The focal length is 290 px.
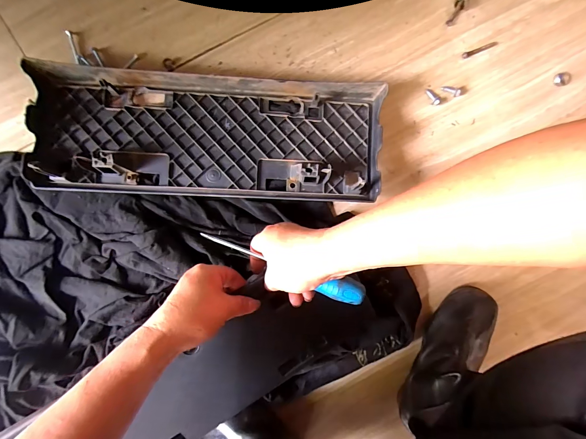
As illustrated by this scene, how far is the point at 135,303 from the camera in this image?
408mm

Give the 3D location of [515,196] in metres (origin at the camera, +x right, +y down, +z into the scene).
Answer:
(0.130, -0.013, 0.171)

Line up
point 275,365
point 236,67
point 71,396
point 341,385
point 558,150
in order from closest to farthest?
point 558,150 → point 71,396 → point 275,365 → point 236,67 → point 341,385

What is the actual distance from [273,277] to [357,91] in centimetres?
28.2

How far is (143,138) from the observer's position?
1.315 ft

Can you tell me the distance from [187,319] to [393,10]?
51.1 centimetres

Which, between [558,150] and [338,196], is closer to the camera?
[558,150]

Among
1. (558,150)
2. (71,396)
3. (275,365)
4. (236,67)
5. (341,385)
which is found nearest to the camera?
(558,150)

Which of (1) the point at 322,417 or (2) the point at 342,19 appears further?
(1) the point at 322,417

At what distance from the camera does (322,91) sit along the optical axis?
1.331 feet

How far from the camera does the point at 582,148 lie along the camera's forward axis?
150 millimetres

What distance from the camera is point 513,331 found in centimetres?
49.7

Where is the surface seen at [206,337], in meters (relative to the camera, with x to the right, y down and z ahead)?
(-0.087, 0.118, 0.286)

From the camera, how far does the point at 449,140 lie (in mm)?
462

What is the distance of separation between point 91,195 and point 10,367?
25.0cm

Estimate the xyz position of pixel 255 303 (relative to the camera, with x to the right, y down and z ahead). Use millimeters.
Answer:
(-46, 102, 349)

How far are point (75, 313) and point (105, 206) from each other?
6.72 inches

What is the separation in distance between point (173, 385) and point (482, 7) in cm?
68.4

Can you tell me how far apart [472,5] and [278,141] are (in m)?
0.36

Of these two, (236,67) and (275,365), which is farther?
(236,67)

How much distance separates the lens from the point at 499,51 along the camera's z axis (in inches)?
17.72

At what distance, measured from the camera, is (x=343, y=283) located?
30.8 centimetres

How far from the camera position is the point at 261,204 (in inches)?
16.16
